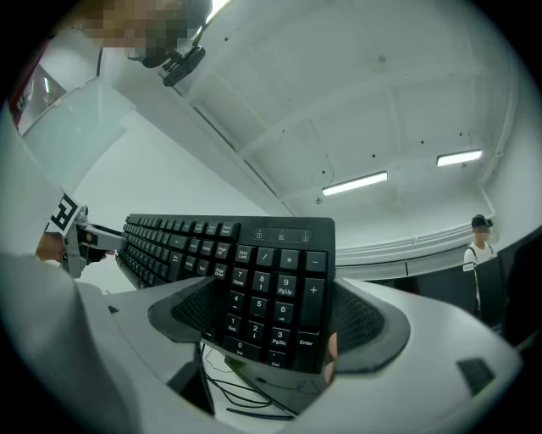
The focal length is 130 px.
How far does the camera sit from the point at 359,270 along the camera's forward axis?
8.661ft

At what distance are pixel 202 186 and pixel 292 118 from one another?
170.7 centimetres

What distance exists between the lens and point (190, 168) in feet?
5.00

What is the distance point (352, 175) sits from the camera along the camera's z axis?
2.46 metres

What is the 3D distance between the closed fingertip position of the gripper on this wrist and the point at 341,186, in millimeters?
2398

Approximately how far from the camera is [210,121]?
202.0 cm

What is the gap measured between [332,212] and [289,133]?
2467 mm

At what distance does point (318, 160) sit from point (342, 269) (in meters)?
2.71

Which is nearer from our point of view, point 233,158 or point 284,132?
point 284,132

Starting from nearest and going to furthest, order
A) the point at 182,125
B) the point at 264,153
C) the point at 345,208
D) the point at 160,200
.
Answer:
the point at 160,200 < the point at 182,125 < the point at 264,153 < the point at 345,208

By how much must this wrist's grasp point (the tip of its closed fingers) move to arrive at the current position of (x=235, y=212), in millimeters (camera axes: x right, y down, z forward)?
(-578, -109, 1916)

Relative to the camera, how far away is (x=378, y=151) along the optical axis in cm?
185.1

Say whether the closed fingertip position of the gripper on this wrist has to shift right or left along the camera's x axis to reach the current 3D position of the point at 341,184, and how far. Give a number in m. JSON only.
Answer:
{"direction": "right", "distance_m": 1.241}

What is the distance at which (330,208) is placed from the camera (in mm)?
3438

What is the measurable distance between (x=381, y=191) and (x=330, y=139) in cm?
178.8

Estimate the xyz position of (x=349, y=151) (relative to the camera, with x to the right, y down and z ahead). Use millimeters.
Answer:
(1477, -1232, 2072)

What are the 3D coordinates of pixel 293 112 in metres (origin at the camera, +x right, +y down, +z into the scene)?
(0.352, -1.700, 1.748)

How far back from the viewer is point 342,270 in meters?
2.91

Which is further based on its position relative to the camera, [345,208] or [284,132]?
[345,208]

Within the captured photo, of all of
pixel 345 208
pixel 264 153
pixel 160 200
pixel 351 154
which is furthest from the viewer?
pixel 345 208

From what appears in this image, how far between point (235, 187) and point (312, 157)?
1643 millimetres

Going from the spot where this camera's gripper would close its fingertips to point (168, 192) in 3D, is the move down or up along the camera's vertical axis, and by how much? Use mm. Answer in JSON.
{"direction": "up", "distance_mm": 323}

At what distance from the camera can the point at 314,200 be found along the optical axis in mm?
3374

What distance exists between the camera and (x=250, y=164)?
2745 mm

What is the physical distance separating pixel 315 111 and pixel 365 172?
1658 mm

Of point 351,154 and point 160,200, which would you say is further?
point 351,154

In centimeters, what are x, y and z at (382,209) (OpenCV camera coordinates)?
(273.2, -14.8, 258.4)
